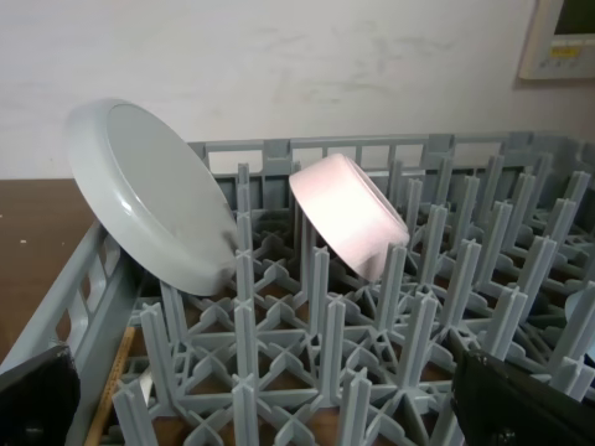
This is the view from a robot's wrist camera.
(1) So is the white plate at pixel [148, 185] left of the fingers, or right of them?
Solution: Left.
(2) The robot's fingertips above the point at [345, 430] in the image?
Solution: Yes.
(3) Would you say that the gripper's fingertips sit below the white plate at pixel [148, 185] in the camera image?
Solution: Yes.
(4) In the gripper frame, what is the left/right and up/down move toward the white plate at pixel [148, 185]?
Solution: 3.3 in to the left; 0.8 in down.
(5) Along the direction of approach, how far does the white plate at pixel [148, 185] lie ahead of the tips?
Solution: Approx. 7.6 in.
